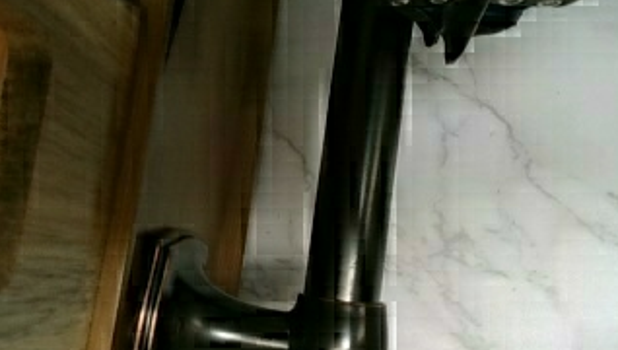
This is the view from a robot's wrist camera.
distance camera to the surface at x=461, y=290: 0.238 m
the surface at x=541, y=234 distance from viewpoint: 0.240 m
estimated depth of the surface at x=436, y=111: 0.247 m
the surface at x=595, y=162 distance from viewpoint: 0.241 m
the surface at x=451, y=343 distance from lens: 0.236 m
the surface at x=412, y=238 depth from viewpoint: 0.241 m
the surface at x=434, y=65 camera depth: 0.248 m
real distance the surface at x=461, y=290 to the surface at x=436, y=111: 0.073 m
